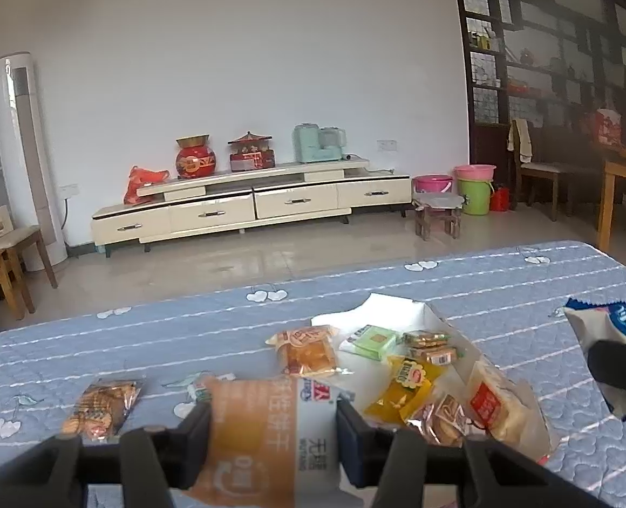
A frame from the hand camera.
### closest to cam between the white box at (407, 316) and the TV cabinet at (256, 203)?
The white box

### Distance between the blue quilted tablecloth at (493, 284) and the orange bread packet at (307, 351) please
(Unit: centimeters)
38.1 centimeters

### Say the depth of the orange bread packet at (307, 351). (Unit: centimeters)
42.6 centimeters

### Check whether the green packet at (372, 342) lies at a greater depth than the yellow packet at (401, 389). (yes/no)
Yes

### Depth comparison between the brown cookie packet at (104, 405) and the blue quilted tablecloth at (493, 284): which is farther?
The blue quilted tablecloth

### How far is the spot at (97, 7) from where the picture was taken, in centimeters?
208.5 centimeters

